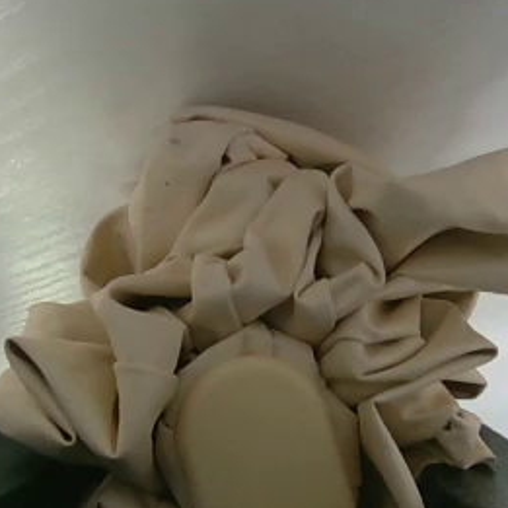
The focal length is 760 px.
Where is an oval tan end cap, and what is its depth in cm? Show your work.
Position in the image: (263, 471)
Edges: (191, 502), (336, 451)
Span in the image = √((336 − 191)² + (502 − 451)²) = 154 px
Actual span ≈ 1.6 cm
Depth = focal length × actual span ÷ span in the image = 760 × 1.6 ÷ 154 = 7.9 cm
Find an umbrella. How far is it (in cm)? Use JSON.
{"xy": [279, 248], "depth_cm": 8.7}
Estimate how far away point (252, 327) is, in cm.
8.4
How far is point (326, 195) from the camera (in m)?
0.09
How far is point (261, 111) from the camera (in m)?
0.10
